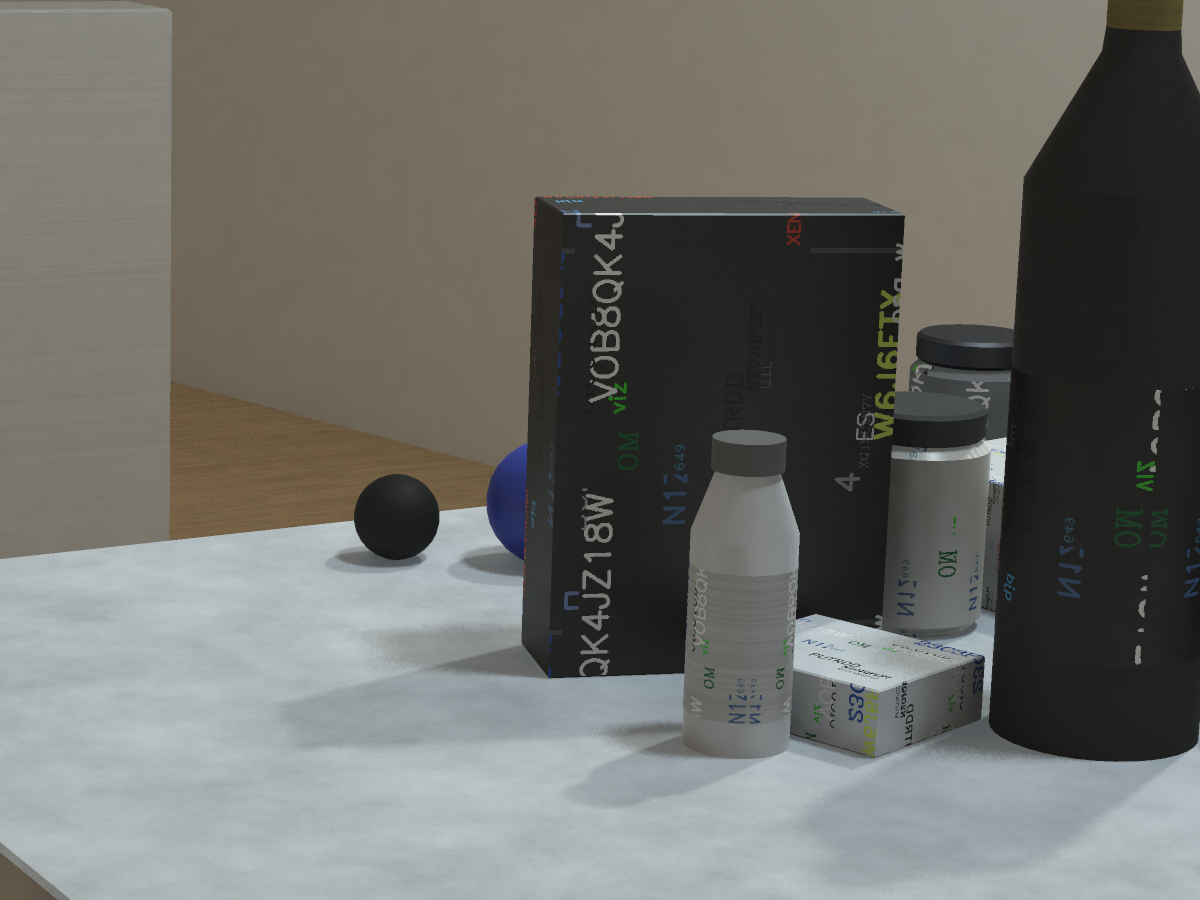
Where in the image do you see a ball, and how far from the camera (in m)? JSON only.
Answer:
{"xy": [396, 516], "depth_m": 1.484}

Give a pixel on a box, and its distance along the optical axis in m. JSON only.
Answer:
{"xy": [878, 687], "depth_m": 1.215}

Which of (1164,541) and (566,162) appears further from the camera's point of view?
(566,162)

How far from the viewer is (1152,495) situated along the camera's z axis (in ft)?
3.938

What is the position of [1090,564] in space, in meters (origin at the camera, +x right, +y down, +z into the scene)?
(0.198, 0.046, 1.208)

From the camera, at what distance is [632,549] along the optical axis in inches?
51.48

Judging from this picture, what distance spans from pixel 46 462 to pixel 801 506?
2434 mm

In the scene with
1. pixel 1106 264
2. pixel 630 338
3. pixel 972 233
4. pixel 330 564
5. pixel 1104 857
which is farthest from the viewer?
pixel 972 233

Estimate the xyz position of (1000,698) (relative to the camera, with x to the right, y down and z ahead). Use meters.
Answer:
(0.168, 0.104, 1.250)

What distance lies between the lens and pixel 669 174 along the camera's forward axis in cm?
488.4

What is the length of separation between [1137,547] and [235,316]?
4664mm

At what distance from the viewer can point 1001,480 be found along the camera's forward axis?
144.1 cm

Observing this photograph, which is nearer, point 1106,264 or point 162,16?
point 1106,264

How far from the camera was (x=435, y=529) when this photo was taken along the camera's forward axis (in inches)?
59.04

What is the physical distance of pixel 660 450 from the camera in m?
1.301

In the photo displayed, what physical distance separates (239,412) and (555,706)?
4449mm

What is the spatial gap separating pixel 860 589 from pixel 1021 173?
10.198 feet

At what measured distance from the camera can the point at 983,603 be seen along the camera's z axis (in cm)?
145.1

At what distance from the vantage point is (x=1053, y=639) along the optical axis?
122.0 centimetres
